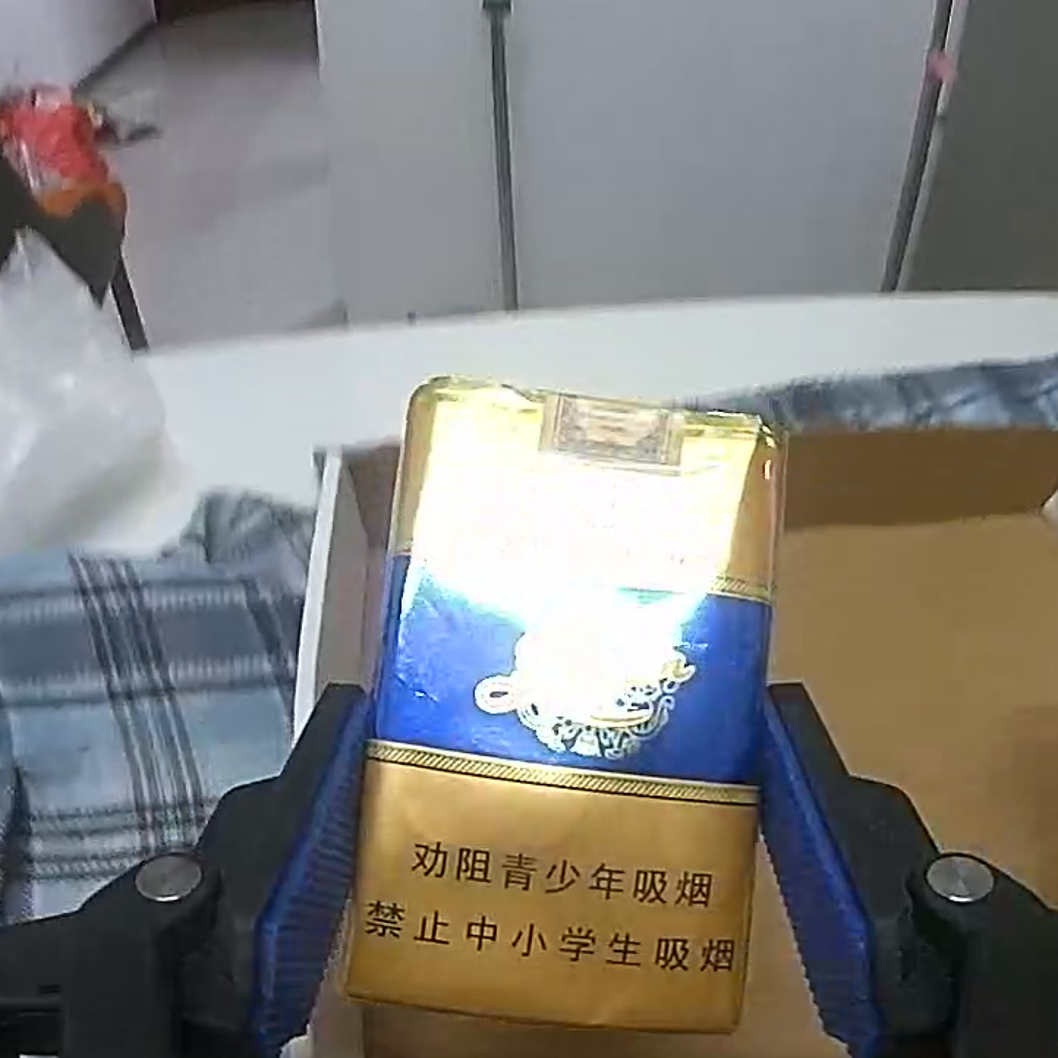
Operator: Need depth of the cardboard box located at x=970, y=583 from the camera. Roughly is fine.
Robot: 26 cm
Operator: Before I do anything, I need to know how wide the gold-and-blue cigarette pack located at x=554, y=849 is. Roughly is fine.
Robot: 5 cm
